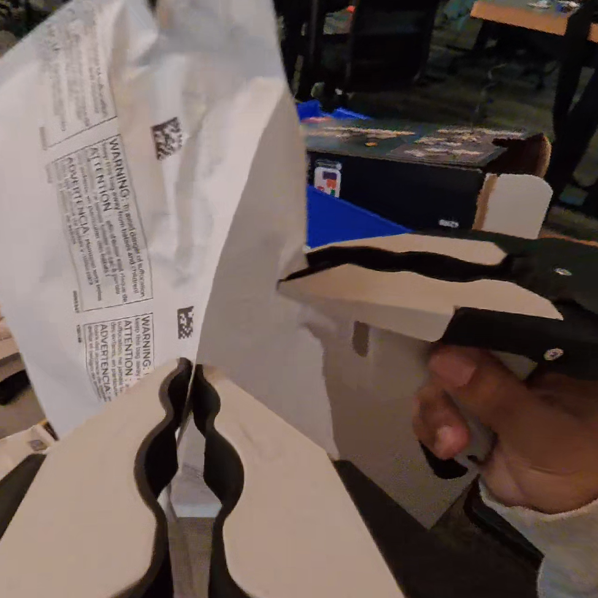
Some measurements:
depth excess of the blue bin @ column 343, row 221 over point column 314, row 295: 27.8 cm
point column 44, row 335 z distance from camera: 16.6 cm
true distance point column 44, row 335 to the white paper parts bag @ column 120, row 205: 5.4 cm
